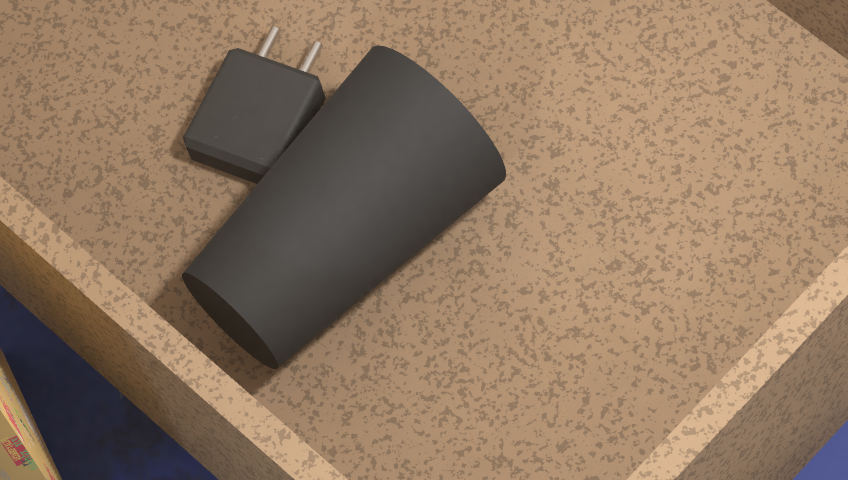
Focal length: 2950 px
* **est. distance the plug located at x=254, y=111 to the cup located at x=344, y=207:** 9.2 centimeters
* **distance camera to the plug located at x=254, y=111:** 116.0 centimeters
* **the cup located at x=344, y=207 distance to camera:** 108.5 centimeters
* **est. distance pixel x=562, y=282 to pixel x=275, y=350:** 11.9 centimeters
